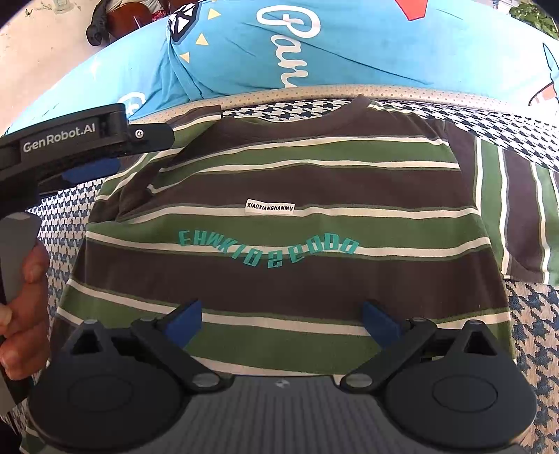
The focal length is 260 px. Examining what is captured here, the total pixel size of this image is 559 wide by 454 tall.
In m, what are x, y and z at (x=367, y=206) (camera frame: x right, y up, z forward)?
(0.064, 0.027, 0.186)

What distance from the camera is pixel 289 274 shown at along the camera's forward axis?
171 mm

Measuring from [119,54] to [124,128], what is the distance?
1.323 ft

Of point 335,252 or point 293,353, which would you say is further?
point 335,252

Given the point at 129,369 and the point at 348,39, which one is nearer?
the point at 129,369

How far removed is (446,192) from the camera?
17.7 cm

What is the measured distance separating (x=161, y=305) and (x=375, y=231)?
16.4cm

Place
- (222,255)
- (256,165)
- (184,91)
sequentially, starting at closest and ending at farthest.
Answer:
(222,255)
(256,165)
(184,91)

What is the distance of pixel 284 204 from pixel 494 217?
0.177 metres

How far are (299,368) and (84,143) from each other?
0.507ft

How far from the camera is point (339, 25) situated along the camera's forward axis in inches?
9.80

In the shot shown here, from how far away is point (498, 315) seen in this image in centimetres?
11.5

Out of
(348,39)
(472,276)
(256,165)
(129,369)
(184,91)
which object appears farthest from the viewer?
(184,91)

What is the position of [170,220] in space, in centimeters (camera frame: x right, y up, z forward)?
(-9.3, 1.8, 20.4)

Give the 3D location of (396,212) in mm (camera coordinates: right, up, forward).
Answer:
(85, 22, 179)

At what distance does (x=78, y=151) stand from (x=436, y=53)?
40.9cm

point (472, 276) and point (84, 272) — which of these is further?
point (84, 272)

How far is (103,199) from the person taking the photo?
0.775 feet

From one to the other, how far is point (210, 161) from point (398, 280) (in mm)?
197

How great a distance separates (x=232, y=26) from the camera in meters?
0.266

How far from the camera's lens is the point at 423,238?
0.164 metres

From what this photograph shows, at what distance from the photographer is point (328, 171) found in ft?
0.685

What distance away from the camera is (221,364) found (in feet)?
0.470
